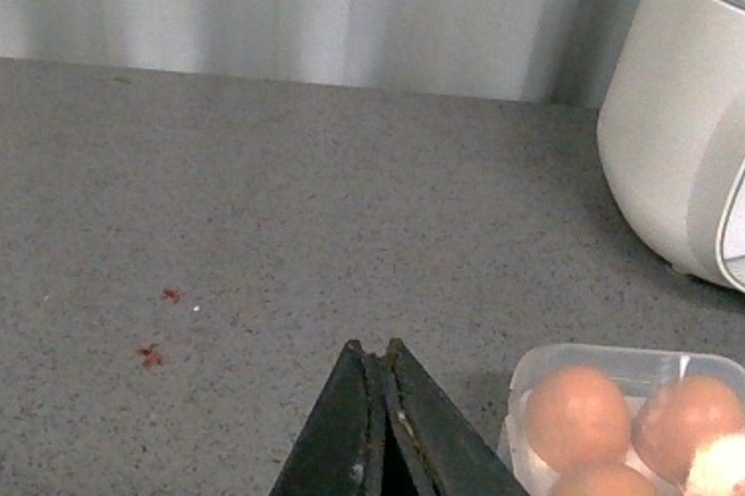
width across the egg at column 576, row 410: 1.6 inches
the box distance to camera: 11.1 inches
